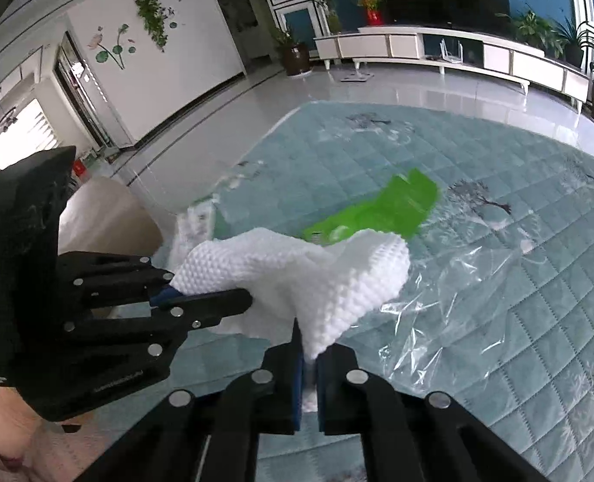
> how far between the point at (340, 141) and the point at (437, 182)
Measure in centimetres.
16.5 cm.
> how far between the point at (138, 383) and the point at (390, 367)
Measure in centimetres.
16.0 cm.
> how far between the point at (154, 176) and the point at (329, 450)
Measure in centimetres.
215.4 cm.
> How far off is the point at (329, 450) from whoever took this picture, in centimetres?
13.6 cm.
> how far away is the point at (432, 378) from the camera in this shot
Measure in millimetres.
149 mm.
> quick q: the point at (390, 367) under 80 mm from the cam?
No.
